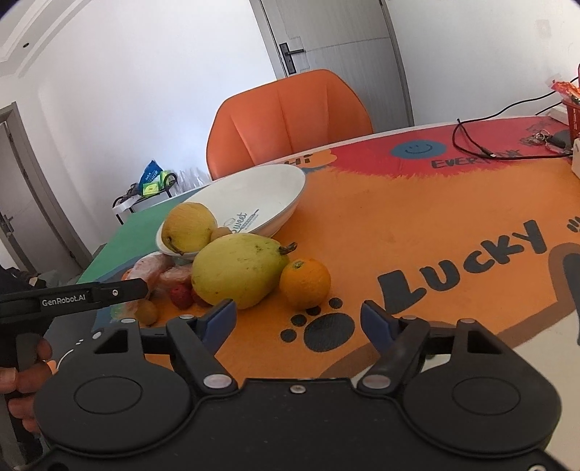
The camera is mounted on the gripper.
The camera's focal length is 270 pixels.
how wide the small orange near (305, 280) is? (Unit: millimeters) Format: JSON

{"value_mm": 36}

